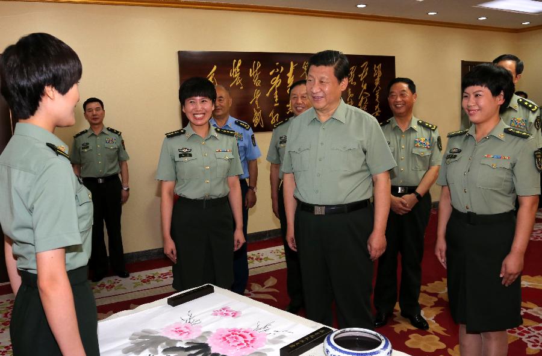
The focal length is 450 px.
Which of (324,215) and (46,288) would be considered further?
(324,215)

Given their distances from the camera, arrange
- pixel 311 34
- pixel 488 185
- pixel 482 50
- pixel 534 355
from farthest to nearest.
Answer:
pixel 482 50 → pixel 311 34 → pixel 534 355 → pixel 488 185

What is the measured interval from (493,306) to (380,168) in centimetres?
80

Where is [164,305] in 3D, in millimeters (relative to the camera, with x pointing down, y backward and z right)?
(443, -1579, -369)

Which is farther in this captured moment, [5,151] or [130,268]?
[130,268]

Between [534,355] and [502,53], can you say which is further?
[502,53]

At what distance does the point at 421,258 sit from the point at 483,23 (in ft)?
17.9

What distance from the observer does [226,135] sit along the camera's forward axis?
286 cm

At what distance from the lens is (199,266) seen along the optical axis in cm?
268

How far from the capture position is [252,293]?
3.89m

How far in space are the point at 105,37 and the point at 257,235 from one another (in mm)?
2789

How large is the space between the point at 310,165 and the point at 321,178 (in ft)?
0.30

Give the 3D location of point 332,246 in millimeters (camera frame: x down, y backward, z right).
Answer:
(338, -2256, 306)

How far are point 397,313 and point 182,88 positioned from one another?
2.18 meters

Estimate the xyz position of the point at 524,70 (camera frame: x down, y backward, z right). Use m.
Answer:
(-1.87, -7.95, 4.43)

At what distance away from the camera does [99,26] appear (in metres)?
4.57

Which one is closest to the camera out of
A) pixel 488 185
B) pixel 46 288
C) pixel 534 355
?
pixel 46 288

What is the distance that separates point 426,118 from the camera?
6.86 metres

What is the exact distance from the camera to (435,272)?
165 inches

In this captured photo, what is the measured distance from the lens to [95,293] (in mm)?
4074

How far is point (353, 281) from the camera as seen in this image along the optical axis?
2.28 meters

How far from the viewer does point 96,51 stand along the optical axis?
457cm

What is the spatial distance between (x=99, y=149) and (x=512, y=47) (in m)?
7.00
